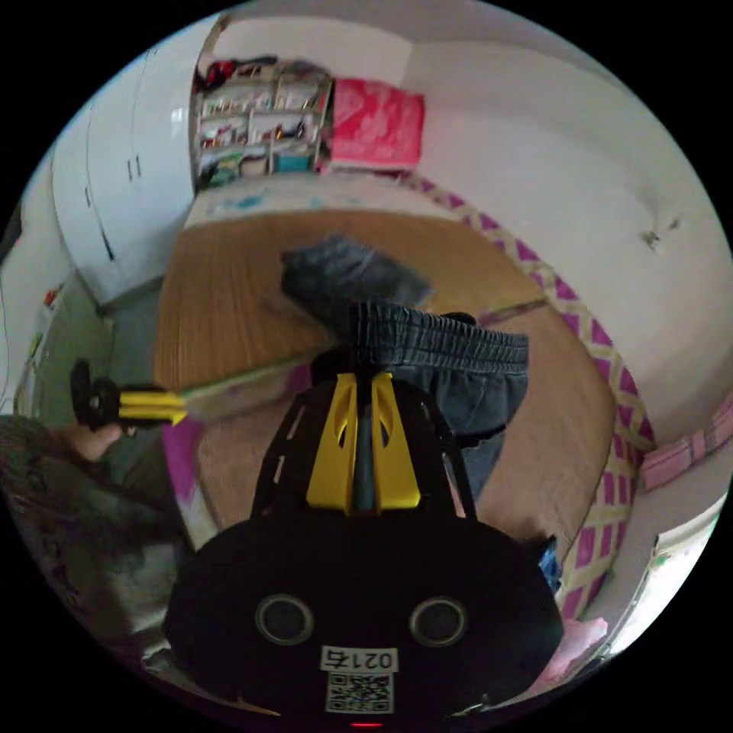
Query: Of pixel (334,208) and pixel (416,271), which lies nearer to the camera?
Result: pixel (416,271)
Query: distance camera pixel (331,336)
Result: 21.6 in
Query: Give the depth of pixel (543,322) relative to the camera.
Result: 36.7 in
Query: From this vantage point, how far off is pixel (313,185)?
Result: 49.9 in
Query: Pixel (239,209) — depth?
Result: 35.1 in
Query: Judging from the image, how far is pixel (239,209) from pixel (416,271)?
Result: 41.7 in
